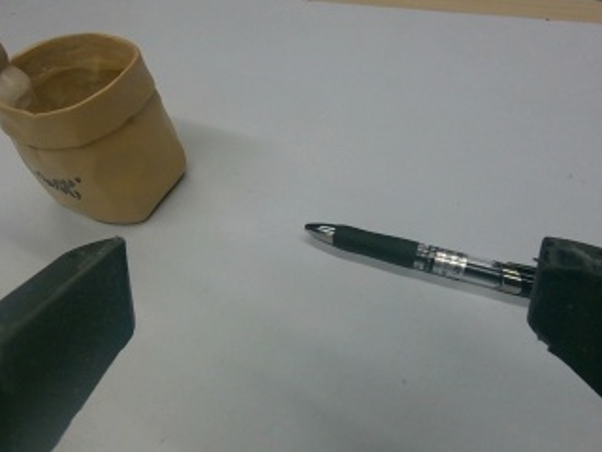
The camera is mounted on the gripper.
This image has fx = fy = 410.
1. Camera-to-tan bear-trimmed cup at (93, 136) range, in m?
Looks like 0.180 meters.
2. With the gripper opened to 0.037 meters, will the tan bear-trimmed cup at (93, 136) fit between the fingers?
no
3. Quick question, how long is the tan bear-trimmed cup at (93, 136), in m?
Best guess, 0.103 meters.
4. In the actual world, the pen at (506, 277) is how far from the tan bear-trimmed cup at (93, 136), in m?
Best guess: 0.187 meters.
